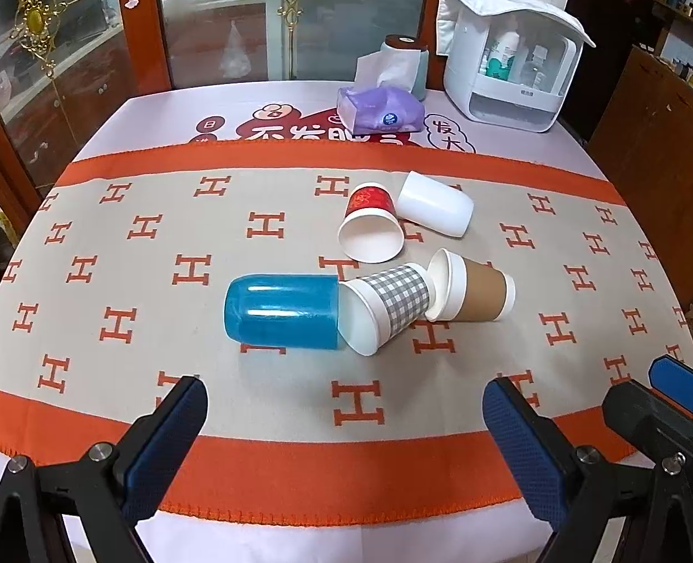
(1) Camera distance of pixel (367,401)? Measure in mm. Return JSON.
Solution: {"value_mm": 307}
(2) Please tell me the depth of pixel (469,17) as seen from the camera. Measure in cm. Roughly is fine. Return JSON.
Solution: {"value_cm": 49}
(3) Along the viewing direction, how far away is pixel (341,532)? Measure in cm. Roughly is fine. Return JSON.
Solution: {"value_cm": 24}
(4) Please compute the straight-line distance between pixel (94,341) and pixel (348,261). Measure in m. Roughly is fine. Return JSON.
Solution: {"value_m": 0.32}
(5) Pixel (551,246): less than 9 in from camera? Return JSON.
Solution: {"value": false}
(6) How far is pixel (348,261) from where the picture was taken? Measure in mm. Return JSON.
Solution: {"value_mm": 400}
